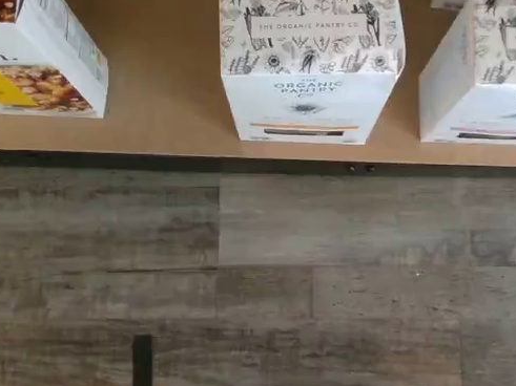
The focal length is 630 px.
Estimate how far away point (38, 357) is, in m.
0.628
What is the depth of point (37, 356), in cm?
62.8
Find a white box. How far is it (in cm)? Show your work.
Position in the image: (314, 60)
Edges: (220, 63), (401, 69)
Apparent size = √((401 - 220)² + (69 - 63)²) = 181 px
True size ≈ 12.1 cm
Distance from the camera = focal length · true size / apparent size = 630 · 12.1 / 181 = 42.1 cm
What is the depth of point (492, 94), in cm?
44.7
